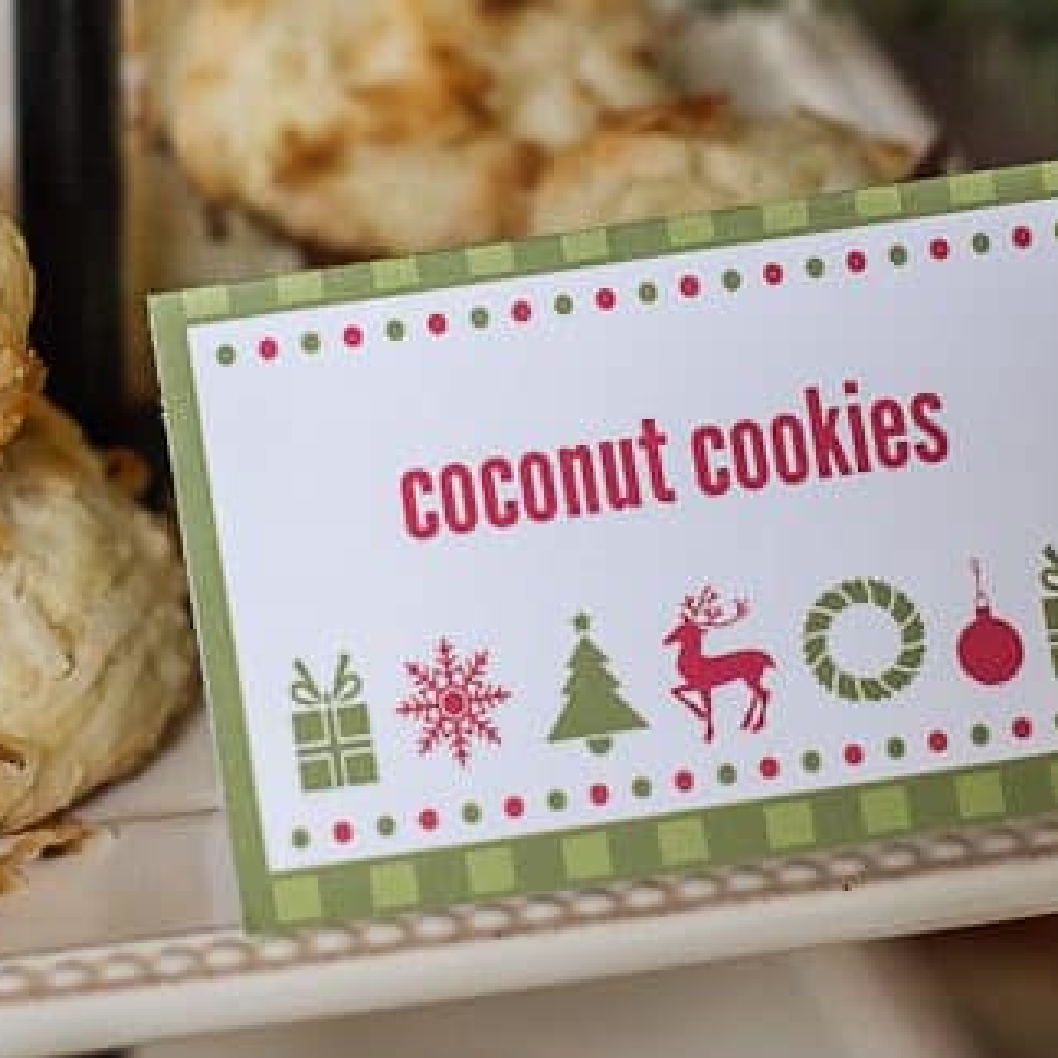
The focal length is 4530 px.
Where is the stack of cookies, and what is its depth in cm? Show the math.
Position in the image: (430, 93)
Opposite edges: (142, 67), (915, 158)
Size in pixels = sqrt((915 - 142)**2 + (158 - 67)**2) = 778 px
True size ~ 8.7 cm
Depth = focal length * true size / size in pixels = 4530 * 8.7 / 778 = 50.7 cm
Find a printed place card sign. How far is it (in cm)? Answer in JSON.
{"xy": [686, 542], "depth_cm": 41.3}
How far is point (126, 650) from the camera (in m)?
0.440
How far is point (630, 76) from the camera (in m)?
0.521
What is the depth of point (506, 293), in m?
0.412
